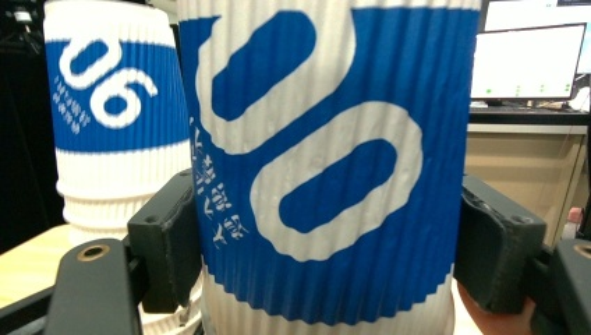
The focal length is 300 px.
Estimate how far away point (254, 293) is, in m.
0.061
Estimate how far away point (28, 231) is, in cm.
114.2
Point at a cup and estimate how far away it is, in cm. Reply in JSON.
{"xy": [328, 161], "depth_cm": 5.1}
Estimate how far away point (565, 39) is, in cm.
150.4
